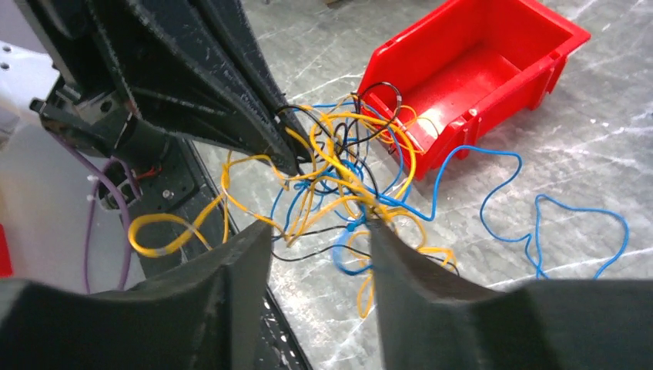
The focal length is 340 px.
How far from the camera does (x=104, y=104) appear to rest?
153mm

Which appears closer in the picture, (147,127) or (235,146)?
(235,146)

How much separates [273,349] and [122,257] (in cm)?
24.0

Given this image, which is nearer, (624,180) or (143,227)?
(624,180)

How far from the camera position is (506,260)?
0.301m

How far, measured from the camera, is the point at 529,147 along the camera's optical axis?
0.332 metres

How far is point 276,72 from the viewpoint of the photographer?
1.534ft

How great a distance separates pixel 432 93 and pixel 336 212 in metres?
0.176

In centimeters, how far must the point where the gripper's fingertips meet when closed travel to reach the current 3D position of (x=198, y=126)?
7.6

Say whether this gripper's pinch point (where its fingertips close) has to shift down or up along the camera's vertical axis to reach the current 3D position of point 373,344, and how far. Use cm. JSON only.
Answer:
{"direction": "down", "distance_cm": 13.0}

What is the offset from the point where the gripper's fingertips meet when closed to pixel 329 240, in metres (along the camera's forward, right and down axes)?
(0.206, 0.003, 0.041)

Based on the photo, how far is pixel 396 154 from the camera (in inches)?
14.44

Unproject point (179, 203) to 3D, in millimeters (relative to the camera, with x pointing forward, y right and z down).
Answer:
(422, -194, 25)

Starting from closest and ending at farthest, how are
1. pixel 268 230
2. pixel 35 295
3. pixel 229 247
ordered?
pixel 35 295 → pixel 229 247 → pixel 268 230

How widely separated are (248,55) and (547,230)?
0.297 m

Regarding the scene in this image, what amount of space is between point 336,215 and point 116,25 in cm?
27.4

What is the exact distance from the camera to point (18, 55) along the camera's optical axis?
1.034ft

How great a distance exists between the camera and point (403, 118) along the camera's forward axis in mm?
383

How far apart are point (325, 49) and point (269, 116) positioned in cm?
34.7

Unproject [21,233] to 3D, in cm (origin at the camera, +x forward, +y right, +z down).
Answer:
(49.0, -46.1, 7.5)

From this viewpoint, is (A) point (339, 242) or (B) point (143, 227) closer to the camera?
(A) point (339, 242)

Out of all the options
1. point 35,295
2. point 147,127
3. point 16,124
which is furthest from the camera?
point 16,124

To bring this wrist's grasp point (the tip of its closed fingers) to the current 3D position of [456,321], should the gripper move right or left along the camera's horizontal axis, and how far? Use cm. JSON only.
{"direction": "right", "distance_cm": 2.3}

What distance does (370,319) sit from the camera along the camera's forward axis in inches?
12.41

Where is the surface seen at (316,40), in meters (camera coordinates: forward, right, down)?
(0.468, -0.022, -0.201)

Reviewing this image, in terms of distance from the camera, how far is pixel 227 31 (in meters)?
0.131

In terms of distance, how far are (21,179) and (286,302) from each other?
51.2 cm
